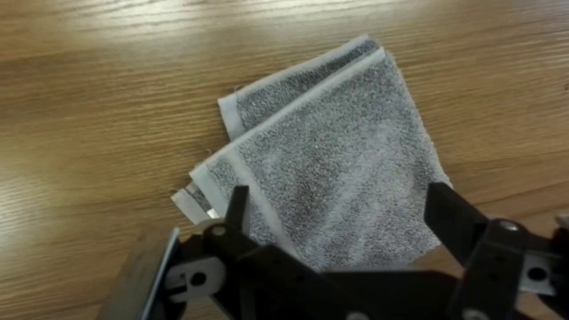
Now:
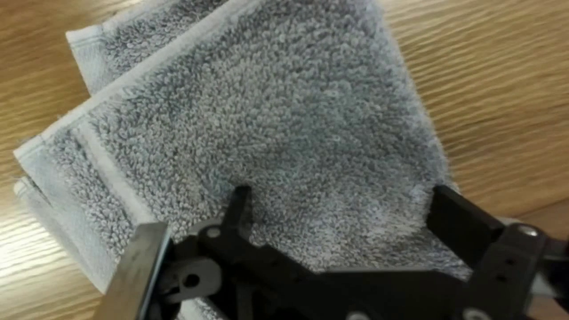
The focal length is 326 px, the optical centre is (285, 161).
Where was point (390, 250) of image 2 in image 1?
hidden
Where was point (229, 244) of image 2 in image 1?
on the gripper
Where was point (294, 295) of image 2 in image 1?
on the gripper
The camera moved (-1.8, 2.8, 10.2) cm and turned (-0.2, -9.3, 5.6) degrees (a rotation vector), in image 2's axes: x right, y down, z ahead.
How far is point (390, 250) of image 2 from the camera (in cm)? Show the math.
Match in image 1: hidden, so can't triangulate
Depth by eye ≈ 17.6 cm
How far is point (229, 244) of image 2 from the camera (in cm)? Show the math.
Match in image 1: it moves with the camera, so can't triangulate
Depth by eye ≈ 10.7 cm
